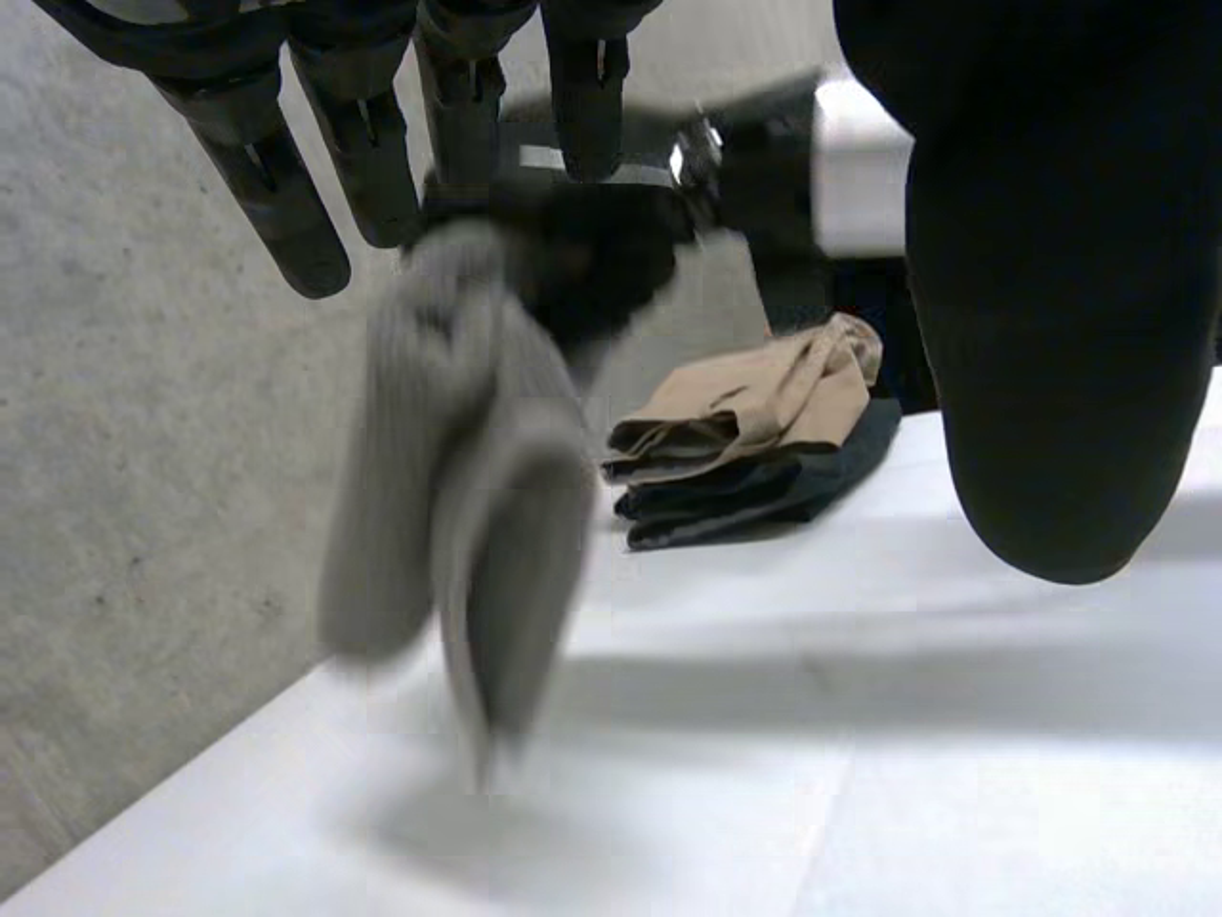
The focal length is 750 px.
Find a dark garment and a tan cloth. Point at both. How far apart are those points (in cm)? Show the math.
Dark garment: at (787, 486), depth ≈ 57.9 cm
Tan cloth: at (795, 390), depth ≈ 63.4 cm
Difference across the image ≈ 8.2 cm
Depth difference = 63.4 - 57.9 = 5.5 cm
Total distance = sqrt(difference across the image^2 + depth difference^2) = sqrt(8.2^2 + 5.5^2) = 9.9 cm
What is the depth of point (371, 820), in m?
0.439
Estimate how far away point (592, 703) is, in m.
0.471
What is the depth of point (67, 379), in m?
0.589
